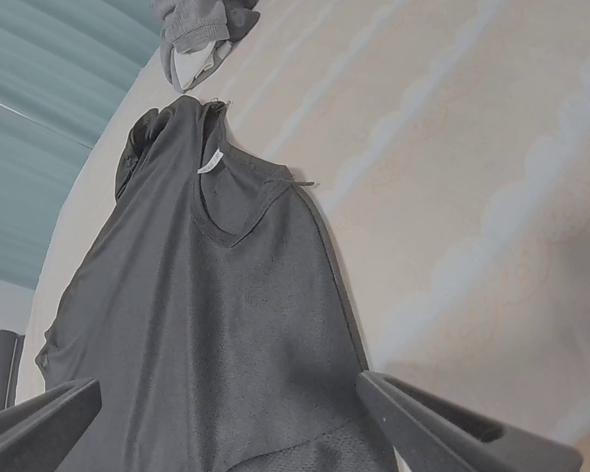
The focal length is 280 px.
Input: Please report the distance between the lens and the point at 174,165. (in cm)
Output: approximately 30.7 cm
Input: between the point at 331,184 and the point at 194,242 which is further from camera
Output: the point at 194,242
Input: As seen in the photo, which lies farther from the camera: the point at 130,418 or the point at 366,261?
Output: the point at 130,418
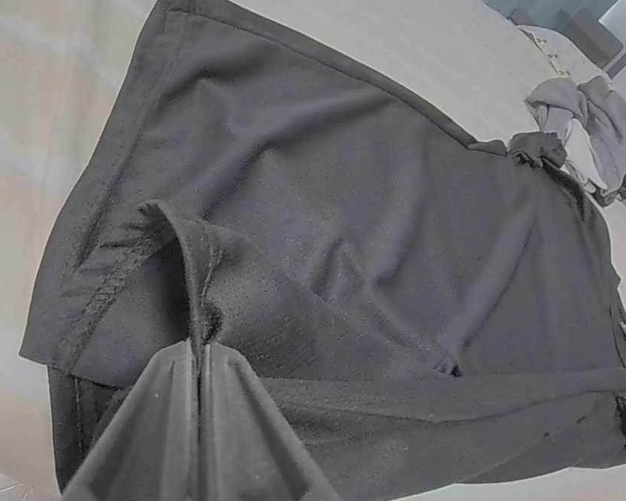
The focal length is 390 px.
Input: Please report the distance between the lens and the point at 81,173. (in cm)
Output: approximately 14.6 cm
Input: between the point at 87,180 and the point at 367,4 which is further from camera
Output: the point at 367,4
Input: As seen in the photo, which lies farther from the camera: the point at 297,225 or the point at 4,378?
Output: the point at 297,225
